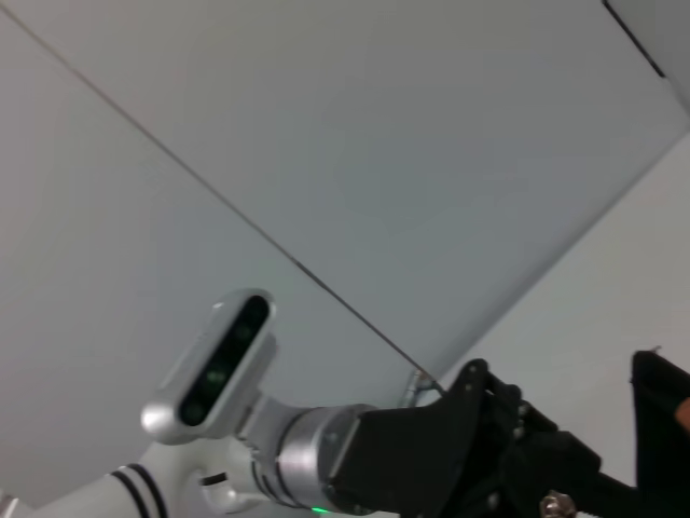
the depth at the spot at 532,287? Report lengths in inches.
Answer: Its depth is about 28.4 in.
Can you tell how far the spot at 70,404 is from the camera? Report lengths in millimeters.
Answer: Looks like 687 mm.
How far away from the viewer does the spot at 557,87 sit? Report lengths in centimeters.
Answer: That's 67.9 cm.
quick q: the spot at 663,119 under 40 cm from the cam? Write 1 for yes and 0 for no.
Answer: 0
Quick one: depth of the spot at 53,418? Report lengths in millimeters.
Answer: Looks like 688 mm.
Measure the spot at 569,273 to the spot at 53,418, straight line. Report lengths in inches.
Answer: Estimated: 22.0 in.
